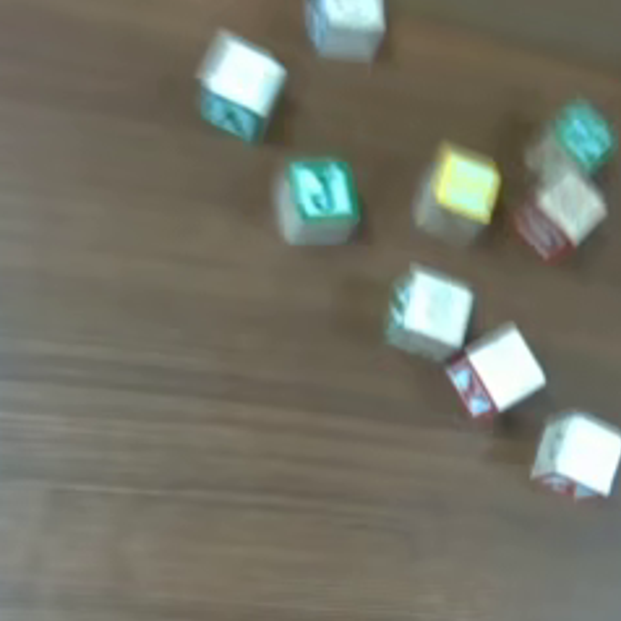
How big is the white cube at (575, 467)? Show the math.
Real span ≈ 4.0 cm
Edge pixels: (567, 495), (590, 418)
Span in the image = √((590 - 567)² + (495 - 418)²) = 80 px
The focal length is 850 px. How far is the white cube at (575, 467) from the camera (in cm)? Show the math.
Distance = focal length × real span / span in the image = 850 × 4.0 / 80 = 42.5 cm
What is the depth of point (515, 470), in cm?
43.2
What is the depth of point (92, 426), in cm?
38.9
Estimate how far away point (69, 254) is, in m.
0.406
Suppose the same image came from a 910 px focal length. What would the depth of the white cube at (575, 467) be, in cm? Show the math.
Distance = focal length × real span / span in the image = 910 × 4.0 / 80 = 45.5 cm
